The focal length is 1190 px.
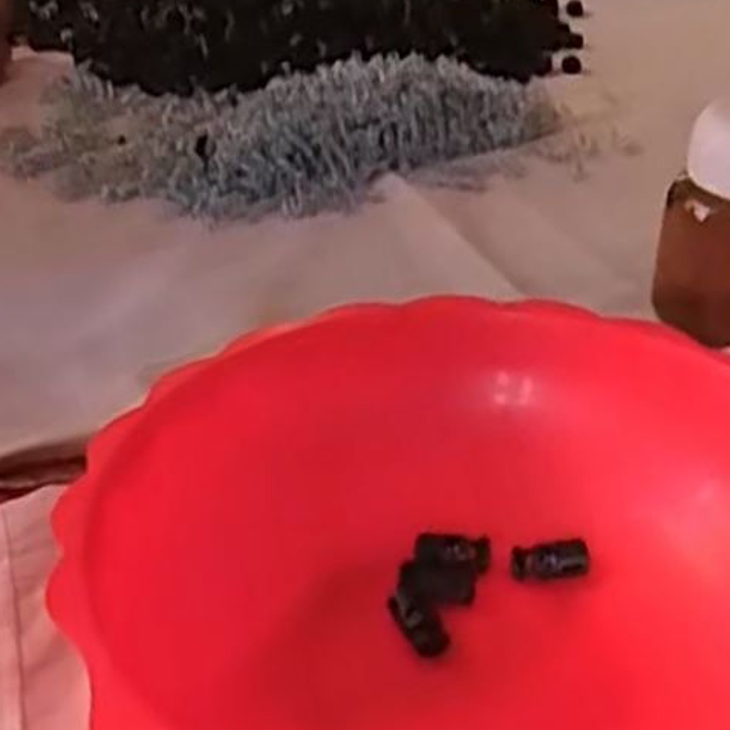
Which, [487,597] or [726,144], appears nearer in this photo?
[487,597]

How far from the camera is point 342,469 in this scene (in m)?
0.430

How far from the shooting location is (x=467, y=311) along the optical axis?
17.59 inches

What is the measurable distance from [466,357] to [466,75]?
38.2cm

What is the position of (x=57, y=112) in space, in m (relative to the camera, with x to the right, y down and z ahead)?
(-0.206, -0.169, 0.797)

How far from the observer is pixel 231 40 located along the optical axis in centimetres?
85.2

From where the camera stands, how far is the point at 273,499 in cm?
41.9

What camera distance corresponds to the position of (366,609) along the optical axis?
416 mm

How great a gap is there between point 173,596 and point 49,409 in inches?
7.26

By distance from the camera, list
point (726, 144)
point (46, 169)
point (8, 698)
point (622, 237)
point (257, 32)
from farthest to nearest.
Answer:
point (257, 32) → point (46, 169) → point (622, 237) → point (726, 144) → point (8, 698)

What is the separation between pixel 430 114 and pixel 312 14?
0.178 m

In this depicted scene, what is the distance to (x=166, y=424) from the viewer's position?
0.402 m

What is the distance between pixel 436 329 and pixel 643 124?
0.393 metres

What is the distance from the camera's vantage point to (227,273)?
623 mm

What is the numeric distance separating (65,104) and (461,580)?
1.664 ft

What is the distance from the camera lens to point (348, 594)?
41.8 centimetres

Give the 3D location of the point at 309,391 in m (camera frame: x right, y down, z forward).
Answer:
(-0.020, 0.009, 0.431)

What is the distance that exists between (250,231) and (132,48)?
0.949 ft

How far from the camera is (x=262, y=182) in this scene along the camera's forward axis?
2.256 feet

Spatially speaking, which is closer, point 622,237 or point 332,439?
point 332,439

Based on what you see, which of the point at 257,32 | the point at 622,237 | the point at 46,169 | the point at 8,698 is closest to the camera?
the point at 8,698

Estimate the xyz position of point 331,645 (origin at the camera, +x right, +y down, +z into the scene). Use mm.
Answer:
(-12, 96, 405)
